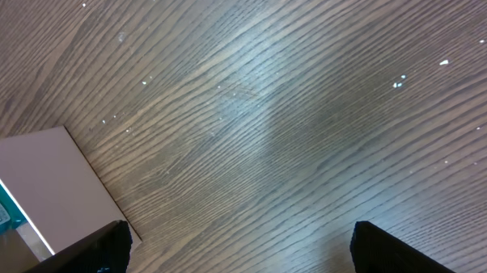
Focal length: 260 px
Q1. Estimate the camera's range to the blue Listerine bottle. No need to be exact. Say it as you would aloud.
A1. Thirty-three centimetres

